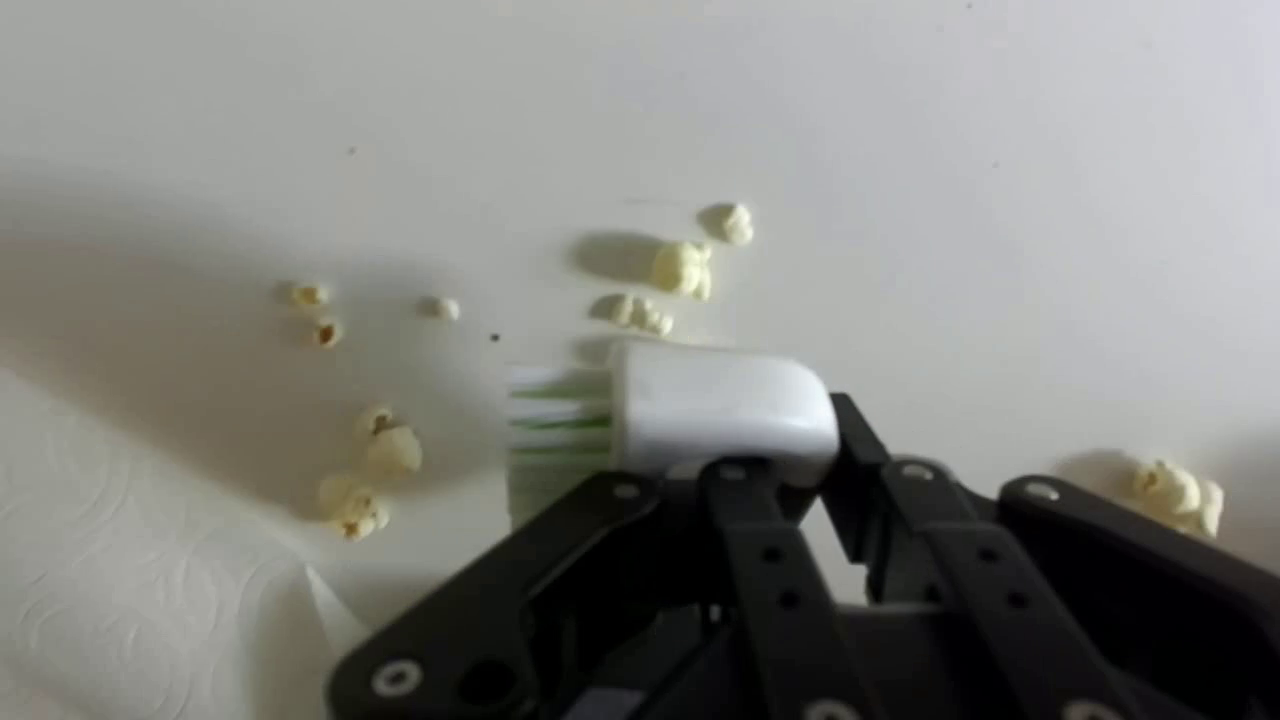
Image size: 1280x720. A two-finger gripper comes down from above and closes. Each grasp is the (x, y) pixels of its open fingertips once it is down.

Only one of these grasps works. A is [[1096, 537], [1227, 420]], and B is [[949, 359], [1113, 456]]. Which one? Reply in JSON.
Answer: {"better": "A", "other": "misses"}

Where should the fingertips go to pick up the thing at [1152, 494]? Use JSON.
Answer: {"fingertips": [[1127, 535], [1211, 439]]}

